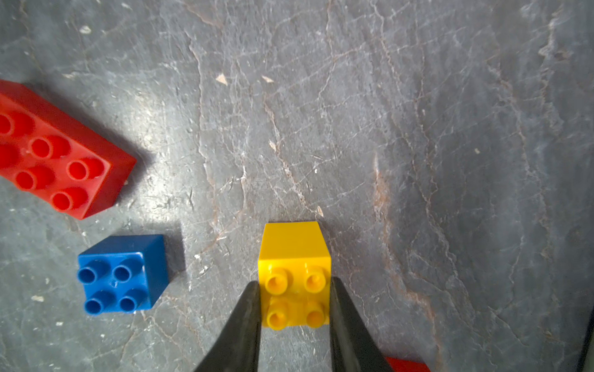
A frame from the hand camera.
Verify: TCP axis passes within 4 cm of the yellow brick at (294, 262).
yes

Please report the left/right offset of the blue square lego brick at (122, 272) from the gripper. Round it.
left 9 cm

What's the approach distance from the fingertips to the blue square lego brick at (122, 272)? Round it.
1 cm

